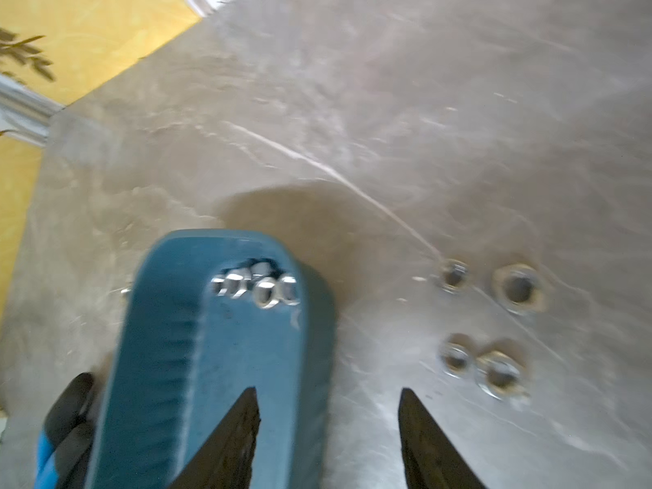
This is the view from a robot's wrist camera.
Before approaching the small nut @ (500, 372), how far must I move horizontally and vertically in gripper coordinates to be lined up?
right: 10.0cm, then down: 4.0cm
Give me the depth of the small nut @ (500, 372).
15.3cm
